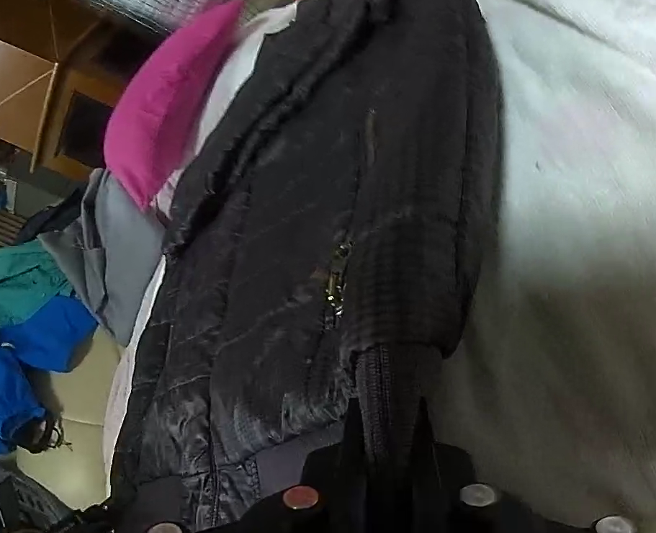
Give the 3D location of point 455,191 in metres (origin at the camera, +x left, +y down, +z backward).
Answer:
(-0.048, -0.029, -0.162)

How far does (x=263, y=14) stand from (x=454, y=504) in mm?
908

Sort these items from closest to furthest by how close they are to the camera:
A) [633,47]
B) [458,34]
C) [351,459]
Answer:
[351,459], [633,47], [458,34]

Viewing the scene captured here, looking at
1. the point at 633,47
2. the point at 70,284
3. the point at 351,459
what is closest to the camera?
the point at 351,459

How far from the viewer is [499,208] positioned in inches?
7.10

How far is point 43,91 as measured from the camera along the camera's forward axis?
0.977 m

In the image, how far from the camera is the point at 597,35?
163mm

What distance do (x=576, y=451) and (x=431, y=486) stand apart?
0.076 metres

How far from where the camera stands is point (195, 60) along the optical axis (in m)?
0.678

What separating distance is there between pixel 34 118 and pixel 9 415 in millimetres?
841

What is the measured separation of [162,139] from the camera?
0.718 m

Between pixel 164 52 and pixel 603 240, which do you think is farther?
pixel 164 52

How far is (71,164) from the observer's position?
1.223 m

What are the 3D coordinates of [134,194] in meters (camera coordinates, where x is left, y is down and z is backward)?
(0.353, -0.133, -0.746)

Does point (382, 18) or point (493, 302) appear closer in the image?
point (493, 302)

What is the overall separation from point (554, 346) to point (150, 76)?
2.565 feet

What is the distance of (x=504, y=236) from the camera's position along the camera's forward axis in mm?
173

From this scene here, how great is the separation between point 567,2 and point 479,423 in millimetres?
219

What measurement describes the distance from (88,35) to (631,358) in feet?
4.466

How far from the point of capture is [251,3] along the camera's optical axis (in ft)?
3.401

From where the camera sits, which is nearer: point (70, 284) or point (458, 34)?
point (458, 34)

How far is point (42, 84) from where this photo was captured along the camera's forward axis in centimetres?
96.2

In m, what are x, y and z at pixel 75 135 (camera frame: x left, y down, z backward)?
(0.763, -0.395, -1.138)
